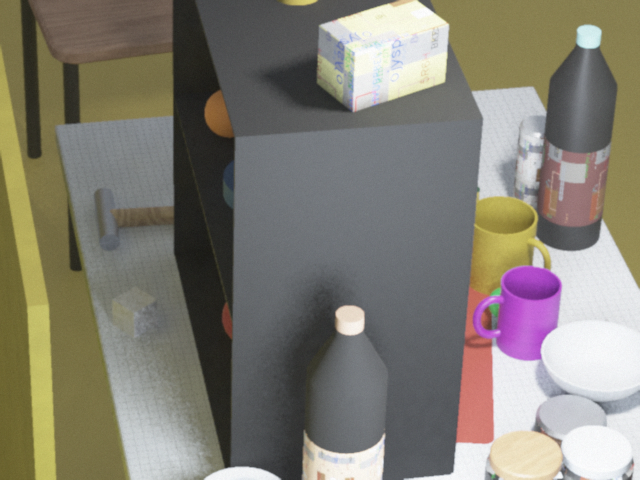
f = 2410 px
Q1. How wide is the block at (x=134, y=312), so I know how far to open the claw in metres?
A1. 0.06 meters

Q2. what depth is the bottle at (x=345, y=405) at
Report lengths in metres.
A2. 2.56 meters

